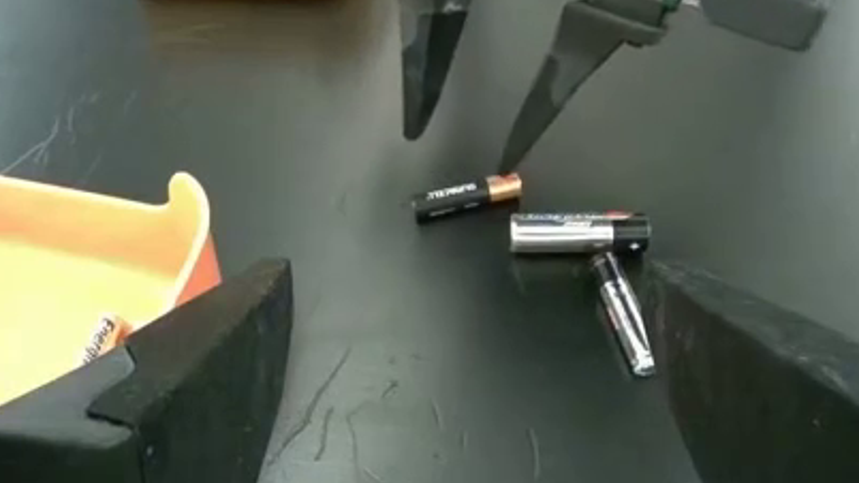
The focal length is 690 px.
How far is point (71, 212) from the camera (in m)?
0.254
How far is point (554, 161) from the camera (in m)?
0.301
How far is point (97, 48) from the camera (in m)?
0.384
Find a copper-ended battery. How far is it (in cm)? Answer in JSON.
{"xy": [466, 195], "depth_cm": 28.0}
